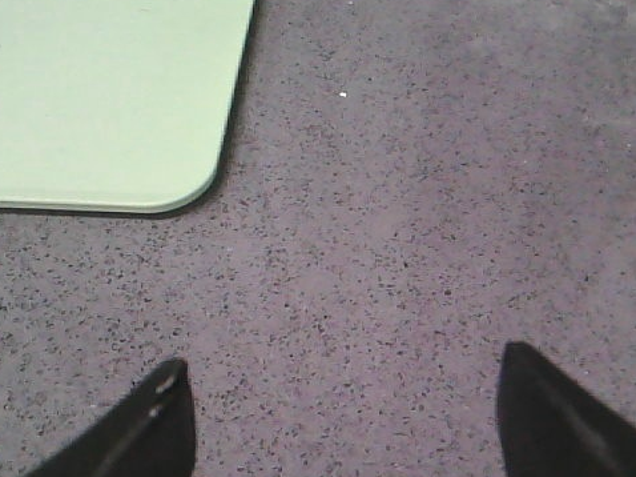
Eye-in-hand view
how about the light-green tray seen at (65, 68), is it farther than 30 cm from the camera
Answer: Yes
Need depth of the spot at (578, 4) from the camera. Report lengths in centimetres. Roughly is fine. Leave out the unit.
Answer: 50
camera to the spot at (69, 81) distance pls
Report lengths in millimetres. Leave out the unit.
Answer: 439
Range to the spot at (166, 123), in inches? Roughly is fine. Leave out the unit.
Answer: 16
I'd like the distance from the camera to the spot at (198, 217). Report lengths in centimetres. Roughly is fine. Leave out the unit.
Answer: 37
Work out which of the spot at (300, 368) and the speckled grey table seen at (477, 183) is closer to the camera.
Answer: spot at (300, 368)
